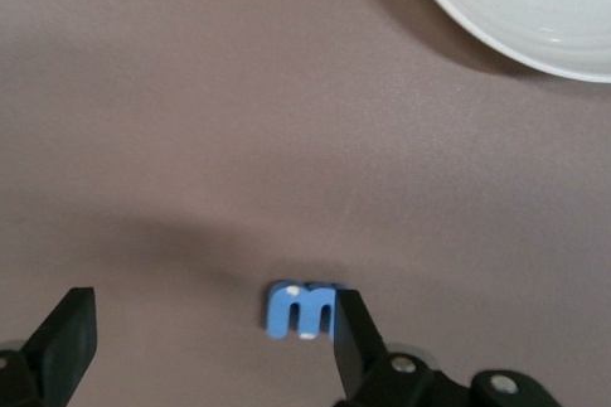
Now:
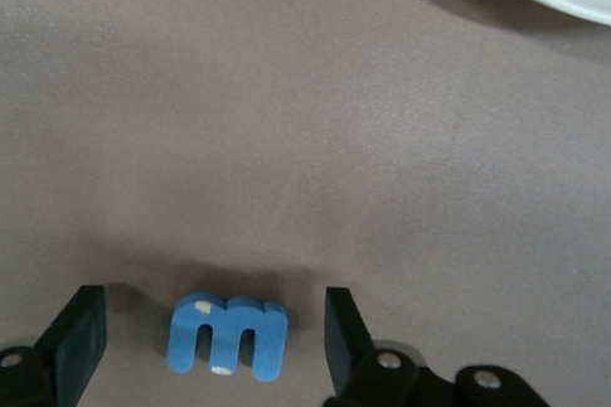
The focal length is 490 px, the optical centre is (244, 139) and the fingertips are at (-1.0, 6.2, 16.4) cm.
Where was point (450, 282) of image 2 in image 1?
[472, 265]
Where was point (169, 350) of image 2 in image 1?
[269, 323]
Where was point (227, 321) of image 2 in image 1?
[311, 300]
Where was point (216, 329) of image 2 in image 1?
[302, 306]
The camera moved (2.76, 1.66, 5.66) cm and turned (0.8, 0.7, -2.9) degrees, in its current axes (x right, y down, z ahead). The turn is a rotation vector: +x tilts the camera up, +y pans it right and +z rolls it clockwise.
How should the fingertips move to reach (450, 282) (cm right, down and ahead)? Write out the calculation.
Match in image 1: (472, 265)
Lens distortion: small
With the camera's turn undone = (472, 265) rotated by (-0.8, -0.7, 2.9) degrees = (459, 283)
Disparity in x = 459 − 450 = 9 px, too small to triangulate
Estimated depth ≈ 16.2 cm
Right of the camera = (x − centre x) × depth ÷ focal length = (450 − 244) × 16.2 ÷ 490 = 6.8 cm
Down from the camera = (y − centre y) × depth ÷ focal length = (282 − 139) × 16.2 ÷ 490 = 4.7 cm
Offset = (right, down, depth) − fingertips = (6.8, 4.7, 16.2) − (-1.0, 6.2, 16.4) = (7.8, -1.5, -0.2) cm
Would closing now pinch that exact spot? no
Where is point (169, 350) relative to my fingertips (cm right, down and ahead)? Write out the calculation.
Match in image 1: (269, 323)
Lens distortion: small
With the camera's turn undone = (269, 323) rotated by (-0.8, -0.7, 2.9) degrees = (254, 332)
Disparity in x = 254 − 169 = 85 px
Pixels from centre = 254 − 244 = 10 px
Depth = (focal length × move right − pixels from centre × move ahead) ÷ disparity = (490 × 2.76 − 10 × 5.66) ÷ 85 = (1352.4 − 56.6) ÷ 85 = 1295.8 ÷ 85 = 15.2 cm
Right of the camera = (x − centre x) × depth ÷ focal length = (169 − 244) × 15.2 ÷ 490 = -2.3 cm
Down from the camera = (y − centre y) × depth ÷ focal length = (350 − 139) × 15.2 ÷ 490 = 6.5 cm
Offset = (right, down, depth) − fingertips = (-2.3, 6.5, 15.2) − (-1.0, 6.2, 16.4) = (-1.3, 0.3, -1.2) cm
Would closing now pinch that exact spot? yes
